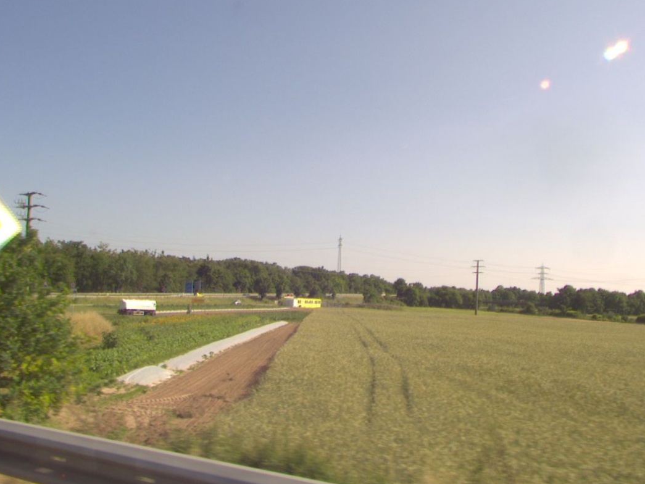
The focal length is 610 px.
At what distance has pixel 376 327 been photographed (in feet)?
225

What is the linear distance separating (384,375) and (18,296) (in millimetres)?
18913

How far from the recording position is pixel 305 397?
2074 centimetres

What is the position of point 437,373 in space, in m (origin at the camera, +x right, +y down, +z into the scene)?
(5.46, 6.03, 28.82)

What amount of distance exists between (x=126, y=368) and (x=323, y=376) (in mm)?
11405

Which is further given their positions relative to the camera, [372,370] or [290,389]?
[372,370]

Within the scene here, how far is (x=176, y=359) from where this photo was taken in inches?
1449

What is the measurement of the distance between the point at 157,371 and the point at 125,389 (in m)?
4.77

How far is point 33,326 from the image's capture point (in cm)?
1242

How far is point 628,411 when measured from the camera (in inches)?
839

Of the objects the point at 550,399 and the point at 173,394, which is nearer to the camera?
the point at 550,399

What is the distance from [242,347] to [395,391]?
2690 centimetres

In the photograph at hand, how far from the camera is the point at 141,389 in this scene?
88.1 feet

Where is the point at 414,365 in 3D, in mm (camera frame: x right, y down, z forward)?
(4779, 6209, 31672)

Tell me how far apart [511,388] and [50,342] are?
767 inches

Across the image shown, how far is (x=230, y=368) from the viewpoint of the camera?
36451 millimetres

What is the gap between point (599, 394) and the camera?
24.1 metres

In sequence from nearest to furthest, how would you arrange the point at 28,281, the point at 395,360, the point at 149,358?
the point at 28,281 → the point at 395,360 → the point at 149,358

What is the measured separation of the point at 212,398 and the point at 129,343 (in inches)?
672

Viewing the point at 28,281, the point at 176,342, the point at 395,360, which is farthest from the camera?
the point at 176,342

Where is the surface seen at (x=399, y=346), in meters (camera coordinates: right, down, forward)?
(5.69, 7.54, 45.31)

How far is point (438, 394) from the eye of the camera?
23680 mm

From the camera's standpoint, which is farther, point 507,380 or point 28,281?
point 507,380
